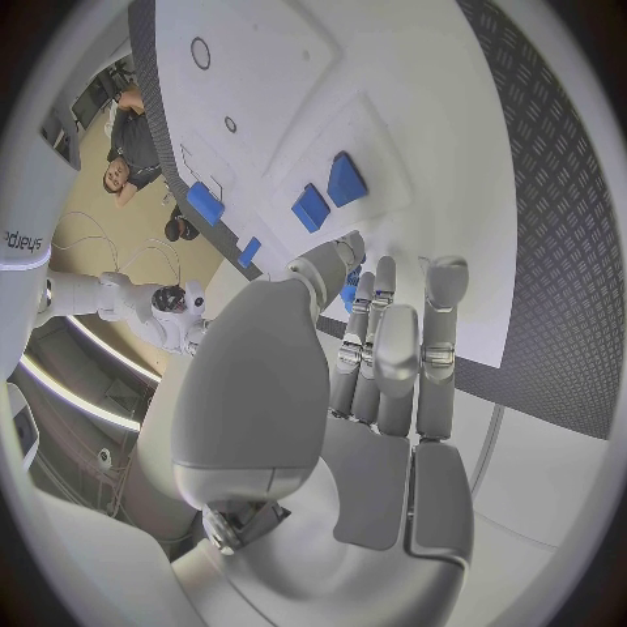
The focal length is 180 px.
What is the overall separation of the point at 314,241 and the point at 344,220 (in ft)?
0.182

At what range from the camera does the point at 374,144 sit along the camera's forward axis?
0.223 feet

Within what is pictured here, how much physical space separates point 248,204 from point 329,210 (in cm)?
13.1

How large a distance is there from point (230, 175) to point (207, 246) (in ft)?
7.492

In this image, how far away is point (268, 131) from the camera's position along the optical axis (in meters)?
0.091

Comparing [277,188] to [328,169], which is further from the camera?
[277,188]

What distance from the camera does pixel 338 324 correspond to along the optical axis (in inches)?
13.38

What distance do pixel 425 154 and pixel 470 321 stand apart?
118 millimetres

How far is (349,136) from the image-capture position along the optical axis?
7.1 cm

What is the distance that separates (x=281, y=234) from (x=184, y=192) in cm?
37.3

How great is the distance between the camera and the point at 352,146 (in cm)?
7.5

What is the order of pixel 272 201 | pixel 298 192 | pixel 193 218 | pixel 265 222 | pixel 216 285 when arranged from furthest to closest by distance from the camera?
pixel 216 285
pixel 193 218
pixel 265 222
pixel 272 201
pixel 298 192

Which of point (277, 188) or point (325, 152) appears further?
point (277, 188)

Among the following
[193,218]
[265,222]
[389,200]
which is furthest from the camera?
[193,218]

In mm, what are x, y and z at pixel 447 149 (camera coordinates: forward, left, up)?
(53, -57, 58)

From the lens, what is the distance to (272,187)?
0.474ft

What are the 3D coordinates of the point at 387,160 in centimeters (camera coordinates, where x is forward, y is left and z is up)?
(7.1, -3.5, 6.1)

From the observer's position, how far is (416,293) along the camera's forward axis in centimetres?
14.0

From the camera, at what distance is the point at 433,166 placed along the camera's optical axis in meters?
0.063

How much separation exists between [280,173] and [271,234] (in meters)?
0.092

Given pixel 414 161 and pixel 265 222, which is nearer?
pixel 414 161

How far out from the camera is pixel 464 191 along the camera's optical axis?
0.197ft

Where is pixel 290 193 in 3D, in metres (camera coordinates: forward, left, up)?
(0.131, 0.021, 0.079)
